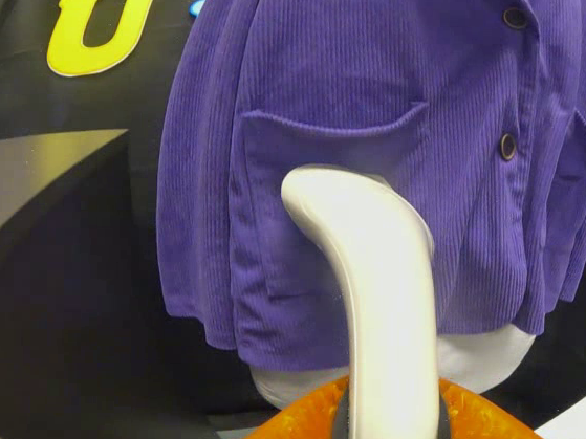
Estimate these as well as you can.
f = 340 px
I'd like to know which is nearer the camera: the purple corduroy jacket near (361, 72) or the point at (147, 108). The purple corduroy jacket near (361, 72)
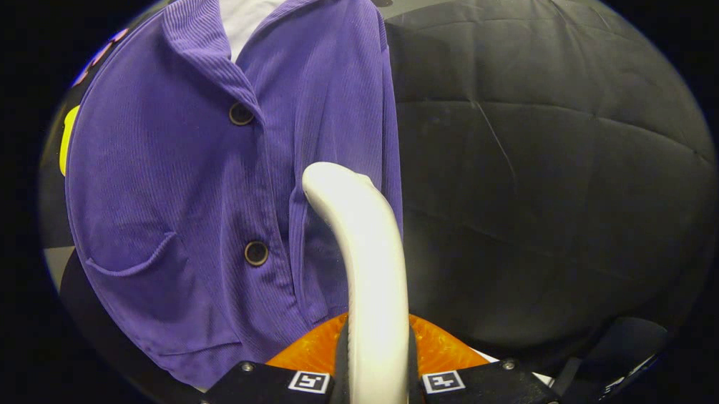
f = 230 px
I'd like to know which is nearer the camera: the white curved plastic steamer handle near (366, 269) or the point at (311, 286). The white curved plastic steamer handle near (366, 269)
